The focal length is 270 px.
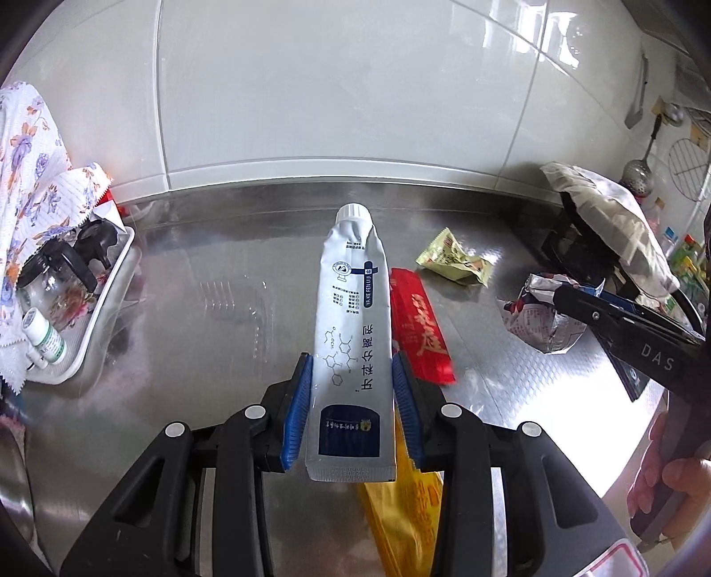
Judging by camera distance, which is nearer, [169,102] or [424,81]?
[169,102]

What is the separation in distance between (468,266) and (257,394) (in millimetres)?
273

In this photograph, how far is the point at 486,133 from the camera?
38.3cm

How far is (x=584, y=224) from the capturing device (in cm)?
34.0

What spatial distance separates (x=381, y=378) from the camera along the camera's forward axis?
0.396 ft

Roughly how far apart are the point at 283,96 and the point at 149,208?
259 mm

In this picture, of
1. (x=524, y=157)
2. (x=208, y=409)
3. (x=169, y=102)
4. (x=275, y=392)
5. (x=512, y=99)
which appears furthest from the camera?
(x=524, y=157)

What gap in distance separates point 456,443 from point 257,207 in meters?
0.396

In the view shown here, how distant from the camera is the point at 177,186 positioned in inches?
12.48

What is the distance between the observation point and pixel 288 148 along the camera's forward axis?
1.102 feet

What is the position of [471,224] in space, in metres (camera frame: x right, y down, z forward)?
(0.214, -0.124, 0.457)

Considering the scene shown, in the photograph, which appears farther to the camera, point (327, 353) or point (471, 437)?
point (327, 353)

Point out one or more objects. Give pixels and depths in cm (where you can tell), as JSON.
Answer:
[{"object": "red packet", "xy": [422, 329], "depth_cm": 25.4}, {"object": "white tube", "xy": [353, 329], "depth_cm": 13.3}, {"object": "floral cloth", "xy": [31, 169]}, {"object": "yellow wrapper", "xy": [408, 511], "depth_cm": 14.5}, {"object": "steel bench", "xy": [199, 310], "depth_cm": 24.8}]

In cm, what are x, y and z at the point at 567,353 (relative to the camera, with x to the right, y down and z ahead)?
(27.9, 8.1, 27.0)

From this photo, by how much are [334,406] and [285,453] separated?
1.81 inches

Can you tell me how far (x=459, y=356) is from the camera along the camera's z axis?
9.99 inches

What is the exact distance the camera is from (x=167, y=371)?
0.196 metres

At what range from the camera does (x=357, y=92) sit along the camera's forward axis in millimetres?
298
